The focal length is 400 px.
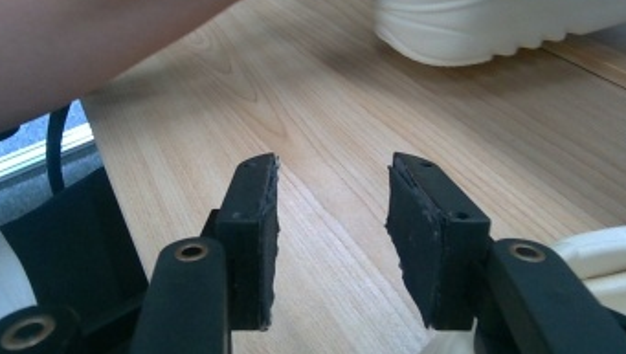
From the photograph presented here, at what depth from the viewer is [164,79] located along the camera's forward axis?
0.283m

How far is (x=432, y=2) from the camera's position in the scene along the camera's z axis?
223 millimetres

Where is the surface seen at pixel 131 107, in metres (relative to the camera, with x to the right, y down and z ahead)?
(-0.123, -0.047, 0.265)

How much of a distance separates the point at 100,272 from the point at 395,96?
0.740 ft

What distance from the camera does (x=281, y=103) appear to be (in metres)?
0.261

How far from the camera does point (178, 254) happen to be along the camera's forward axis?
0.069m

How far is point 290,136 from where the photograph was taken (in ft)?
0.788

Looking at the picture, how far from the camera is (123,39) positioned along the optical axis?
0.717 feet

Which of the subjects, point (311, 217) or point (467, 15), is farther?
point (467, 15)

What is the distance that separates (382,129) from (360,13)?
0.140 meters

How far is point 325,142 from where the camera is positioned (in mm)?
236

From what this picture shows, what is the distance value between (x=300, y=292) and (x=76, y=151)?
43.84 inches

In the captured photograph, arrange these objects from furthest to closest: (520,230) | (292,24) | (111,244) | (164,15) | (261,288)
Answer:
(292,24) > (111,244) > (164,15) > (520,230) > (261,288)

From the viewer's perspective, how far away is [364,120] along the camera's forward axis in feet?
0.811

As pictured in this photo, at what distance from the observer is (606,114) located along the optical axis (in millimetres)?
243

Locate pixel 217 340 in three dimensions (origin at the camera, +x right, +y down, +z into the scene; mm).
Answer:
(-12, 21, 52)

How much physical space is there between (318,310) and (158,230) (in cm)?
9.1

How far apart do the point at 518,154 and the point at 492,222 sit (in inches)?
2.04

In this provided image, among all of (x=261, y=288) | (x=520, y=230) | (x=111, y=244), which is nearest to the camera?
(x=261, y=288)

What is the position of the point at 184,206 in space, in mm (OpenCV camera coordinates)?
(-68, 16, 210)

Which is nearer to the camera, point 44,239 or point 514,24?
point 514,24

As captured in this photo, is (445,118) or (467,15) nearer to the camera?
(467,15)

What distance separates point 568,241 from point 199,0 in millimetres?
215
